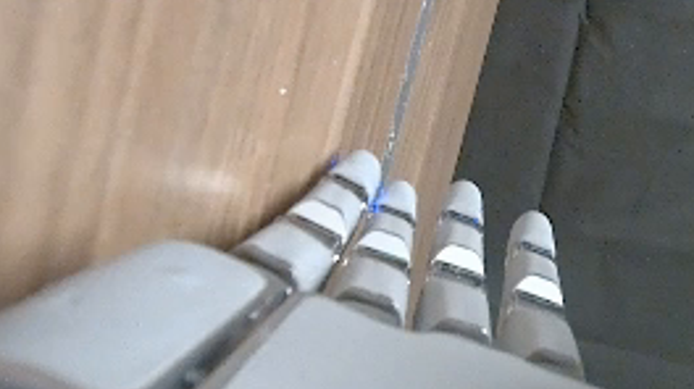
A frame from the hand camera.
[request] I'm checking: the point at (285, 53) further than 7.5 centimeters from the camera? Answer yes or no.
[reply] yes
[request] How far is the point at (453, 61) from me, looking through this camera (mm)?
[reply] about 376 millimeters
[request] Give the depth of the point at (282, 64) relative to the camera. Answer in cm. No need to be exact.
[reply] about 16 centimeters
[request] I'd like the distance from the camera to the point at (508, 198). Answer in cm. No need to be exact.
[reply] about 52 centimeters
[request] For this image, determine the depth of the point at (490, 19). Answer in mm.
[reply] about 495 millimeters
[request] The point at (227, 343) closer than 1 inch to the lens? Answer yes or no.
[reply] no
